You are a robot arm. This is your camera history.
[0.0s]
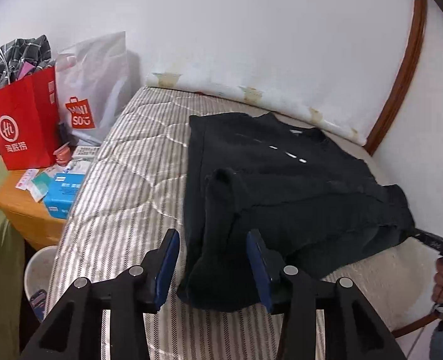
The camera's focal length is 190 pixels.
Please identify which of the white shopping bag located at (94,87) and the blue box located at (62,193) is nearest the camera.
blue box

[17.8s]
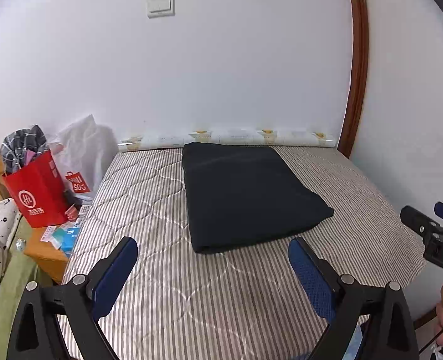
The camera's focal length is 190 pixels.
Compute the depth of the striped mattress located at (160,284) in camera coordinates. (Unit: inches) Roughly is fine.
11

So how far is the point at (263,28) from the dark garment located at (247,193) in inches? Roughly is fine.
22

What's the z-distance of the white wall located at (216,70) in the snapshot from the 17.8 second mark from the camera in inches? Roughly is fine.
23

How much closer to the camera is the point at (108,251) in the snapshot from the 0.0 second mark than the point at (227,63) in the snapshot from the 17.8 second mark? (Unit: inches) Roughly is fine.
16

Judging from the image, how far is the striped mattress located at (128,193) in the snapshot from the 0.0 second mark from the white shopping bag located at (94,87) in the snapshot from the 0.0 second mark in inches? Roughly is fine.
14

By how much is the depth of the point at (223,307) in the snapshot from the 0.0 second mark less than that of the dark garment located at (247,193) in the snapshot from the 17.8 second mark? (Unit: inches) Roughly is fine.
9

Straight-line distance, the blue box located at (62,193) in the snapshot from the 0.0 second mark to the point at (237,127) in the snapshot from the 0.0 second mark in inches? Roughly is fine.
15

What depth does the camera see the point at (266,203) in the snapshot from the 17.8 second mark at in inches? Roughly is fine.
14

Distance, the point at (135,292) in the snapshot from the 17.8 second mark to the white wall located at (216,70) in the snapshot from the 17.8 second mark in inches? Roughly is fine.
26

